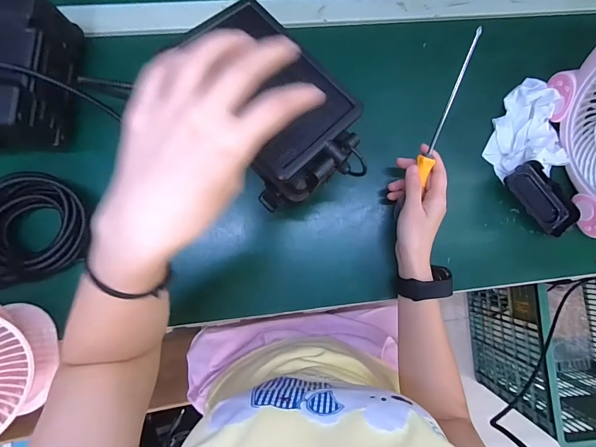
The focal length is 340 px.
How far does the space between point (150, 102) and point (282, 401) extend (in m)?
0.24

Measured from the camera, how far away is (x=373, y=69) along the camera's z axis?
0.50 m

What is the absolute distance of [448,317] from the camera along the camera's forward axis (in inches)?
43.49

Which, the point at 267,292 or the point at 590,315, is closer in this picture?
the point at 267,292

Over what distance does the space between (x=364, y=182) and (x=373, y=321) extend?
0.25 meters

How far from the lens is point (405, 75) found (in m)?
0.49

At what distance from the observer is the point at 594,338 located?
97.6 centimetres

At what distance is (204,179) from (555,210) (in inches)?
18.92

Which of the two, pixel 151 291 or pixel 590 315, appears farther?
pixel 590 315

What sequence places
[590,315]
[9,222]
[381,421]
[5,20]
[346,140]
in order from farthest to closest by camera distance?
[590,315] → [9,222] → [5,20] → [346,140] → [381,421]

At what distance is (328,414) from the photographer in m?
0.26

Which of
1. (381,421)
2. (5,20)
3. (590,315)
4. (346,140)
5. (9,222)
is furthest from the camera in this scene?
(590,315)

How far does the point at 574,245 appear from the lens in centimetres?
44.0

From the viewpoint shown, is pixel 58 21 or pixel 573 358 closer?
pixel 58 21

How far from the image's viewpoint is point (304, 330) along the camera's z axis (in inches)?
22.73

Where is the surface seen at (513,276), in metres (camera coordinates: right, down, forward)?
(0.307, 0.076, 0.444)

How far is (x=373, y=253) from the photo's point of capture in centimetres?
44.9

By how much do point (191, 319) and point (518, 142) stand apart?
1.650 feet

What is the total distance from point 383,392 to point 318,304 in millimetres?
172

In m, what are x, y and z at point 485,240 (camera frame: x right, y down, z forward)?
(0.267, 0.024, 0.449)

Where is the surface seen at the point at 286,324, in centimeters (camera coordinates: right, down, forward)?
(-1.7, 17.5, 58.8)

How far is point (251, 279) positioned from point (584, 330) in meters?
1.17

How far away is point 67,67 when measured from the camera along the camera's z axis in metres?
0.45
